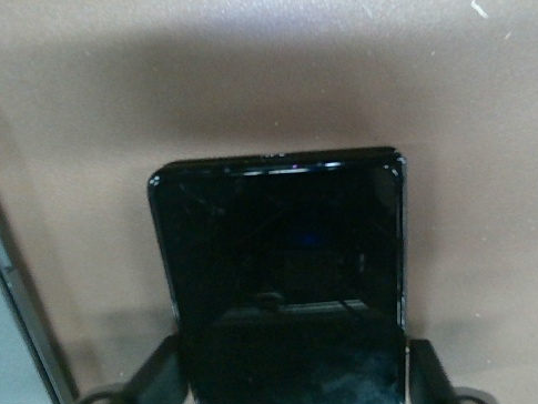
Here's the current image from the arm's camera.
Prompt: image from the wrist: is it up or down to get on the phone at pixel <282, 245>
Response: up

